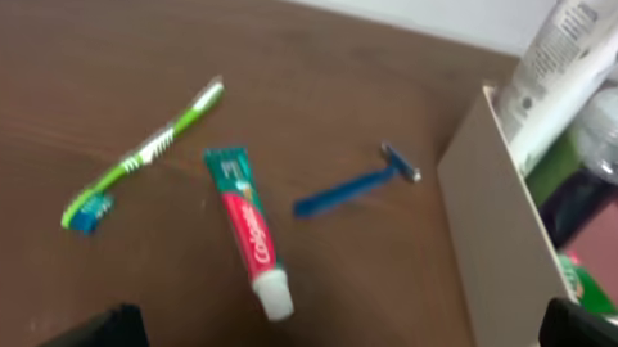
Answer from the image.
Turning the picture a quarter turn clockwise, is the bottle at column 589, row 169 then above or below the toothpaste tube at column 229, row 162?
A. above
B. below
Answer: B.
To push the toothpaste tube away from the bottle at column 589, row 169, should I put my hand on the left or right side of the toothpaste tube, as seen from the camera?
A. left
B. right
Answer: B.
